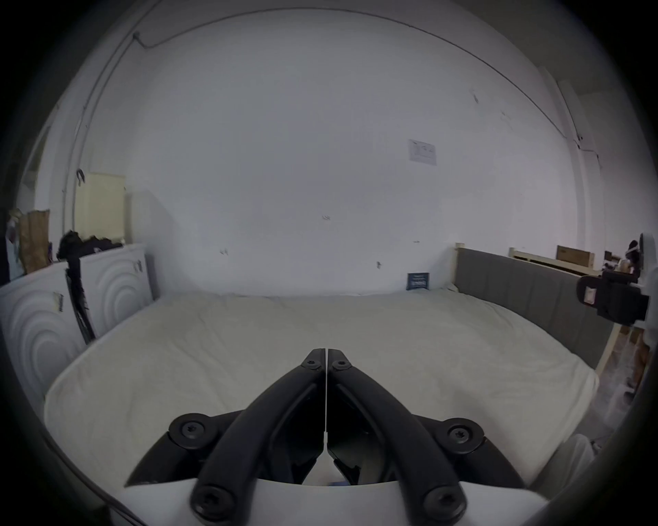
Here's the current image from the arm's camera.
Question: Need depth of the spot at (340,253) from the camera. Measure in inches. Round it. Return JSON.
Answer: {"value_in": 47}

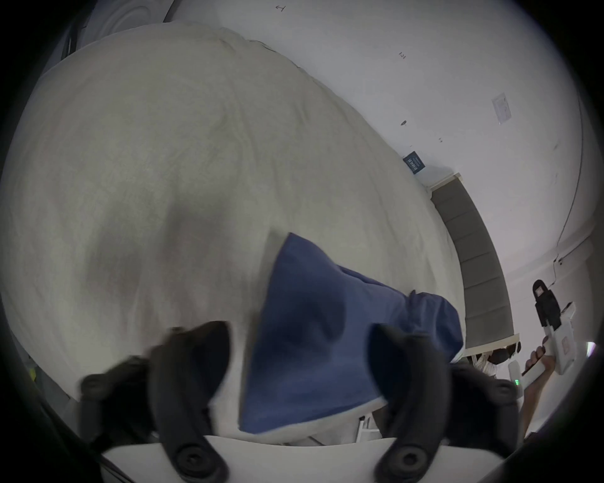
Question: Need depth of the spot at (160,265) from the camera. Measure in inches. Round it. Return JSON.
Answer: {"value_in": 4}

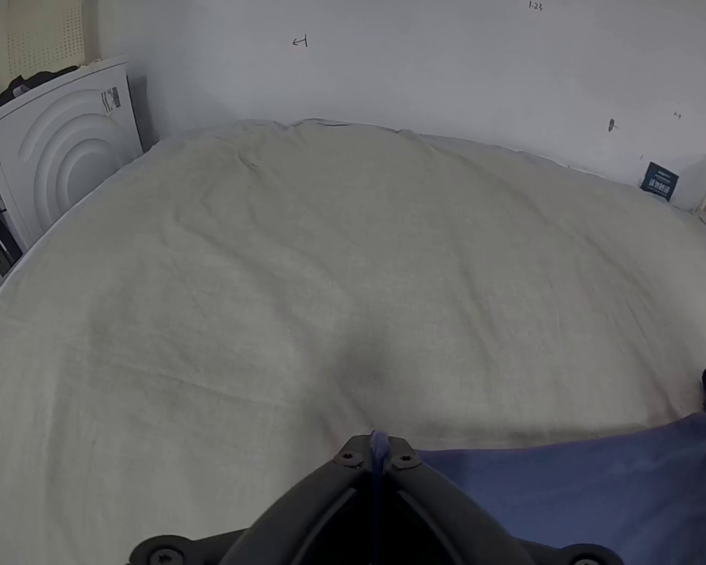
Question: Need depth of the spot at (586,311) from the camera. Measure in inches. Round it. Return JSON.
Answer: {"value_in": 11}

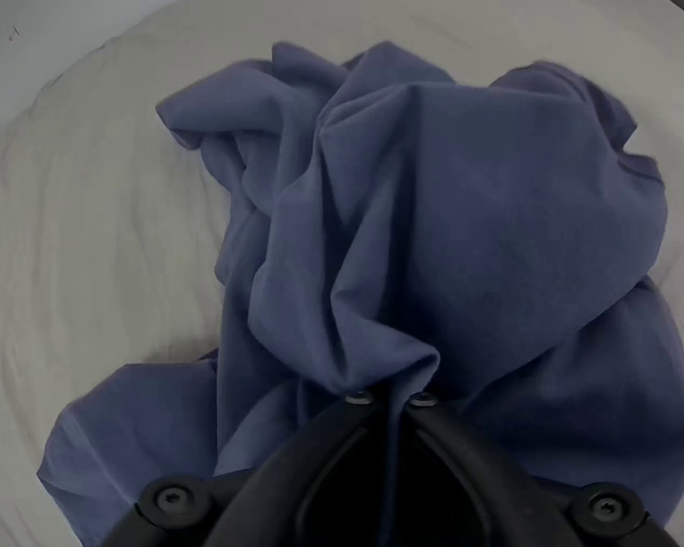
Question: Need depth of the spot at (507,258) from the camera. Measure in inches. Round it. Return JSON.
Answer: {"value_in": 3}

